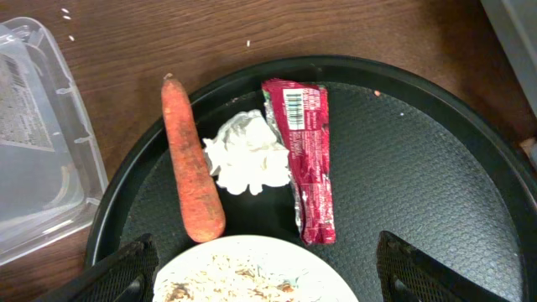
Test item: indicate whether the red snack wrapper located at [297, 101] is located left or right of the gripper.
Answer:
The red snack wrapper located at [297, 101]? right.
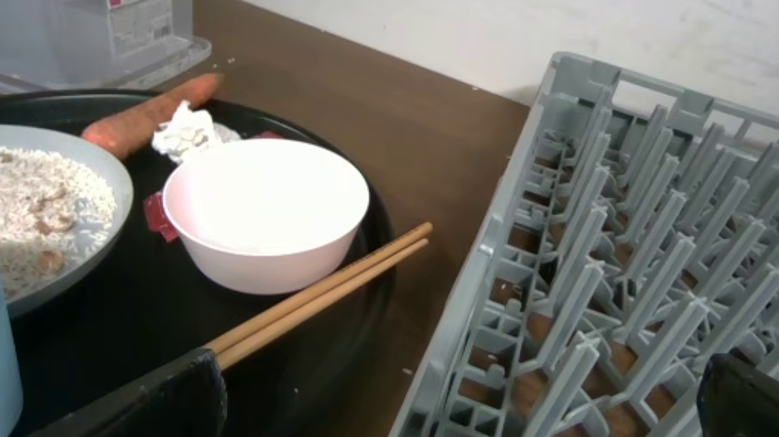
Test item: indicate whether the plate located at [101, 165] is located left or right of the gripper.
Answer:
The plate located at [101, 165]? left.
